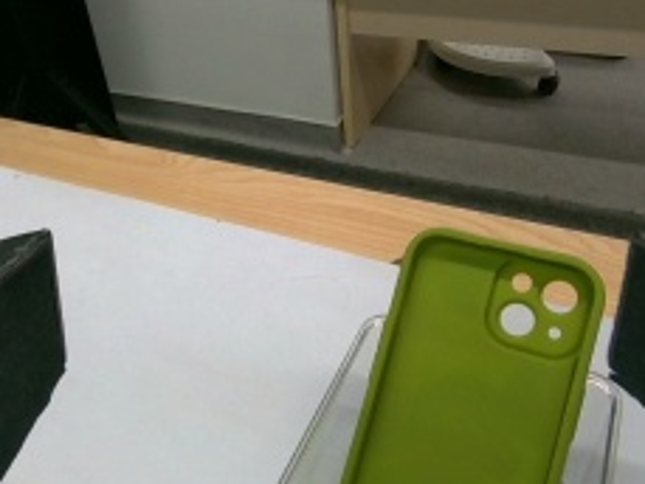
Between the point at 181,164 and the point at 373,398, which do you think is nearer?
the point at 373,398

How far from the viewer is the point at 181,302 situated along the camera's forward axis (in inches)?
15.16

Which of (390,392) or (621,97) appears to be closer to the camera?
(390,392)

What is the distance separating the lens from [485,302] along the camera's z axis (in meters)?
0.251

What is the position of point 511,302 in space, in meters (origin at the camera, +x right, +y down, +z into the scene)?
(0.075, 0.024, 0.251)

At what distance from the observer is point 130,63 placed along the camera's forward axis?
1.789m

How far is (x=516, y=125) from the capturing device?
1.733 meters

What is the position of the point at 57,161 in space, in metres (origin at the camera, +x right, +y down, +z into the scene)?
(-0.257, -0.078, 0.573)

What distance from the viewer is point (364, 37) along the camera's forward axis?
1581 millimetres

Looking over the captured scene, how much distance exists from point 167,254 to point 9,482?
0.174 metres

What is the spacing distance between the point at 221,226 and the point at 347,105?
1.218m

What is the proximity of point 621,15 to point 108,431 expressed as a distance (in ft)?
4.118

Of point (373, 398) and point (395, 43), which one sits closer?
point (373, 398)

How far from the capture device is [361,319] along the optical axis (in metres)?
0.364

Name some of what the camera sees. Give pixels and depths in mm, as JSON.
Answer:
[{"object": "phone case", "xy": [466, 417], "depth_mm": 245}]

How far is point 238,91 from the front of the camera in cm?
169.5

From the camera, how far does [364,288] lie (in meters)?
0.383

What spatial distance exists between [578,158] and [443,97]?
47.2 centimetres
